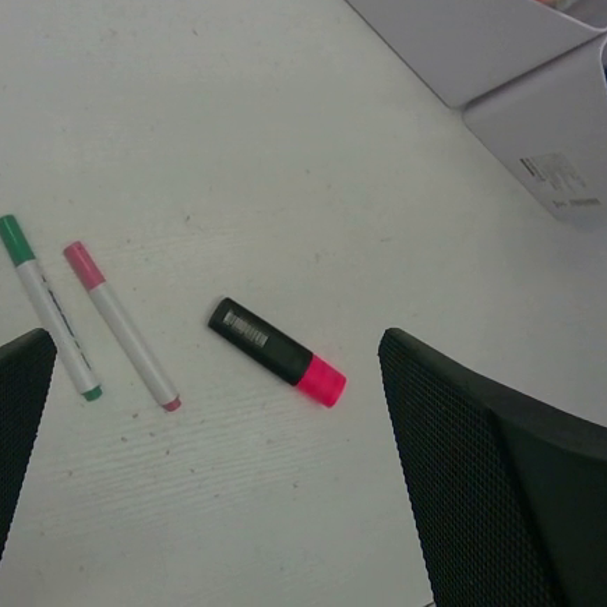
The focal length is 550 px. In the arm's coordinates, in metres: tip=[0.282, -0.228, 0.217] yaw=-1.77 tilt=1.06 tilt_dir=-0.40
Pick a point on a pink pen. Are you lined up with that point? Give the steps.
Pink pen: pixel (145, 363)
Going straight down, the gripper lands at: (110, 372)
Error right in the image ~ 0.020 m
Error up in the image ~ 0.005 m
Image right, in the arm's axes = (cos(yaw), sin(yaw)) = (cos(-1.77), sin(-1.77)) = (-0.198, -0.980)
Image up, in the arm's axes = (-sin(yaw), cos(yaw)) = (0.980, -0.198)
Move = error right * image right + error up * image up = 0.020 * (-0.198, -0.980) + 0.005 * (0.980, -0.198) = (0.001, -0.021) m
Target = tip + move = (0.282, -0.228) + (0.001, -0.021) = (0.283, -0.249) m
Distance to move = sqrt(0.001**2 + (-0.021)**2) = 0.021 m
Lined up (within 0.02 m)? 0.021 >= 0.02, so no
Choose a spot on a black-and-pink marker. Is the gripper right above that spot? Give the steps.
Black-and-pink marker: pixel (257, 338)
Going straight down, the gripper lands at: (110, 372)
Error right in the image ~ 0.093 m
Error up in the image ~ 0.023 m
Image right, in the arm's axes = (cos(yaw), sin(yaw)) = (cos(-1.77), sin(-1.77)) = (-0.198, -0.980)
Image up, in the arm's axes = (-sin(yaw), cos(yaw)) = (0.980, -0.198)
Move = error right * image right + error up * image up = 0.093 * (-0.198, -0.980) + 0.023 * (0.980, -0.198) = (0.004, -0.096) m
Target = tip + move = (0.282, -0.228) + (0.004, -0.096) = (0.286, -0.324) m
Distance to move = sqrt(0.004**2 + (-0.096)**2) = 0.096 m
Lined up (within 0.02 m)? 0.096 >= 0.02, so no
